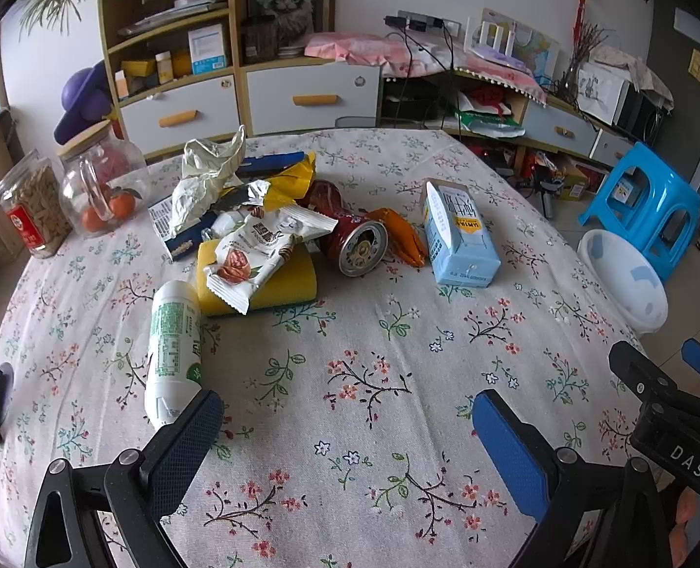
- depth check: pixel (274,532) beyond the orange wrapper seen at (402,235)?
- No.
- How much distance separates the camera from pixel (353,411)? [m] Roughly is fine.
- I'd say 0.17 m.
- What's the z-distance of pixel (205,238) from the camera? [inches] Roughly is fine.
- Estimated at 9 in.
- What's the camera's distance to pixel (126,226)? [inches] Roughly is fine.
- Depth: 11 in.
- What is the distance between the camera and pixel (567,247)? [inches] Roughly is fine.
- Its depth is about 12 in.
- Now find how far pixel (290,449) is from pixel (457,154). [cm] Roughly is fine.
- It's about 46 cm.
